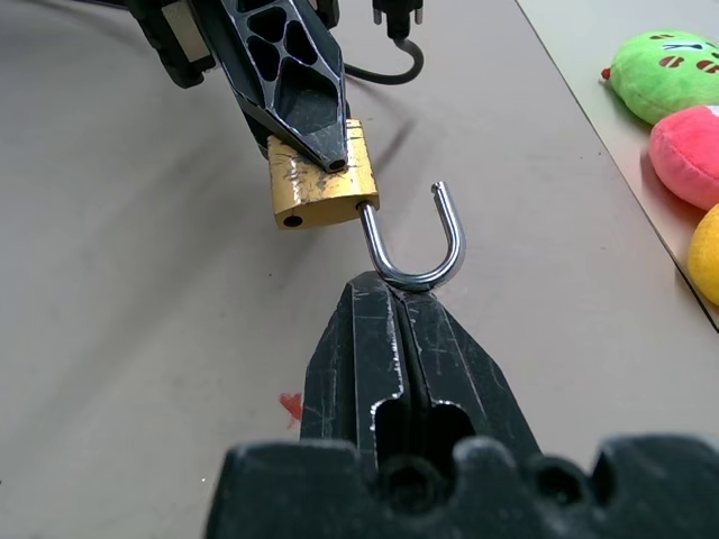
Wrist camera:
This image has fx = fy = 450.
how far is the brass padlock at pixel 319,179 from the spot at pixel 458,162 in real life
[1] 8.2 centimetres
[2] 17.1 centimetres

[2] 17.1 centimetres

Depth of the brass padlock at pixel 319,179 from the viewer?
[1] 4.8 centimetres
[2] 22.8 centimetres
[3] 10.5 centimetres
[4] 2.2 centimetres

[3] 10.5 centimetres

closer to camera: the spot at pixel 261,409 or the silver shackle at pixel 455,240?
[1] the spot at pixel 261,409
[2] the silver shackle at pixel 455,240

[2] the silver shackle at pixel 455,240

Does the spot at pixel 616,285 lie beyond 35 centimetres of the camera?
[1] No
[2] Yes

[1] No

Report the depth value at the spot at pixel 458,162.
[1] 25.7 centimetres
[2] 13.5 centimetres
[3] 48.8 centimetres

[1] 25.7 centimetres

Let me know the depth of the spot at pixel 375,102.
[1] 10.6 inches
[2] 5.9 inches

[1] 10.6 inches

